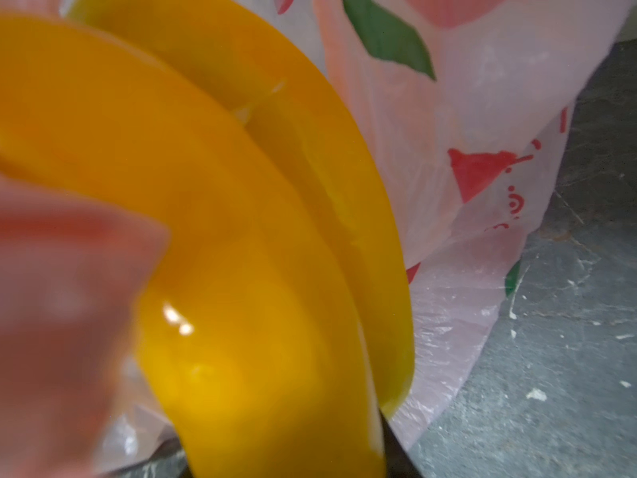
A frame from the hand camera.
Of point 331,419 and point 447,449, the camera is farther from point 447,449.
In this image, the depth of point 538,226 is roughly 19.9 cm.
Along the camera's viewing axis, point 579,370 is 18.3 cm out.
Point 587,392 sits 18.0 cm from the camera.
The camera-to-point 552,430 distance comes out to 18.9 cm.
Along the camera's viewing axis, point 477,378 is 21.8 cm out.
